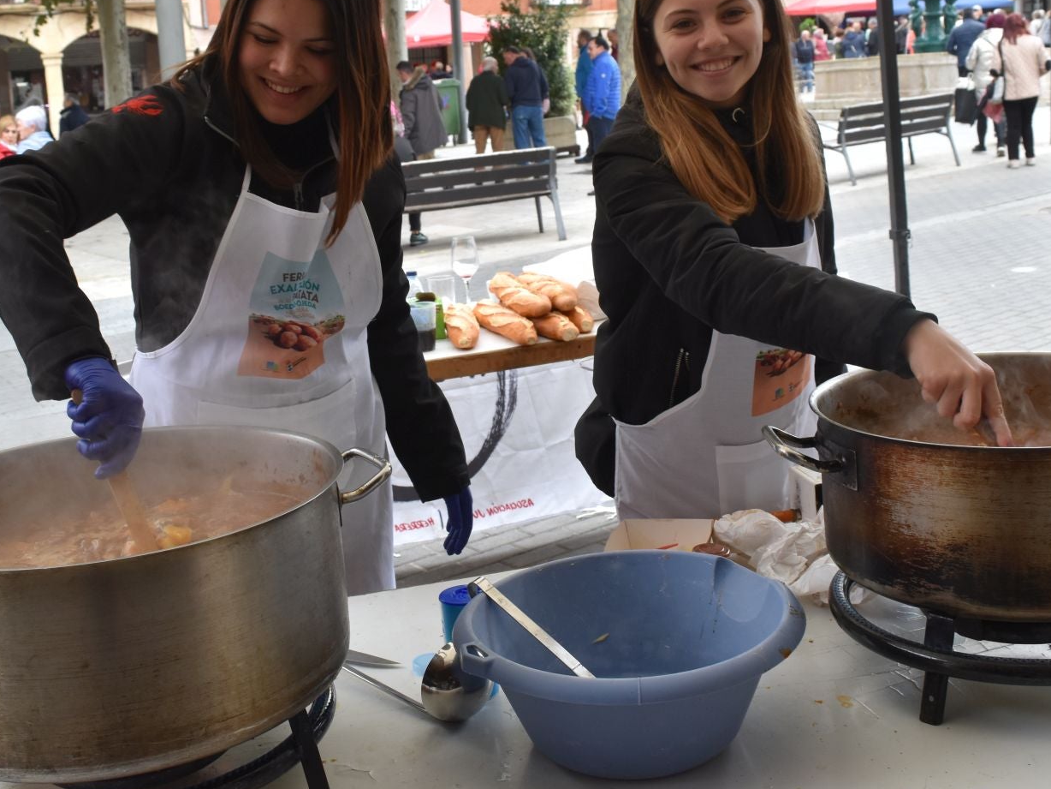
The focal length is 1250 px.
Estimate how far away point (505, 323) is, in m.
4.12
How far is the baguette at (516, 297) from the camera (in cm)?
420.3
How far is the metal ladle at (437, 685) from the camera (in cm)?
146.4
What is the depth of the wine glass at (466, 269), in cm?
457.8
